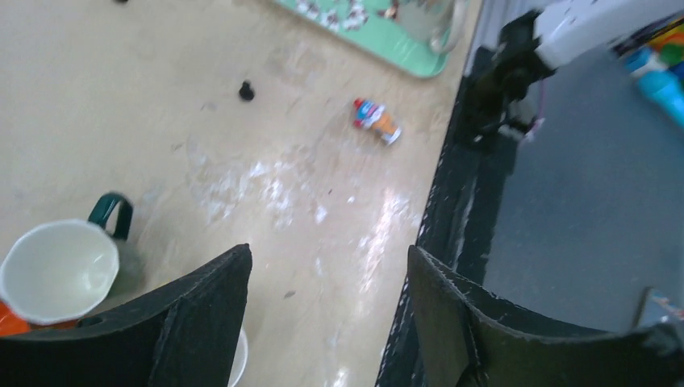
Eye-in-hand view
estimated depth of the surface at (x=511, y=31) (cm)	46.9
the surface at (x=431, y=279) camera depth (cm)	10.9
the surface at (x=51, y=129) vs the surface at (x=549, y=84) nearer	surface at (x=51, y=129)
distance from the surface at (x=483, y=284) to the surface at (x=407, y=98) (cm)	30.2
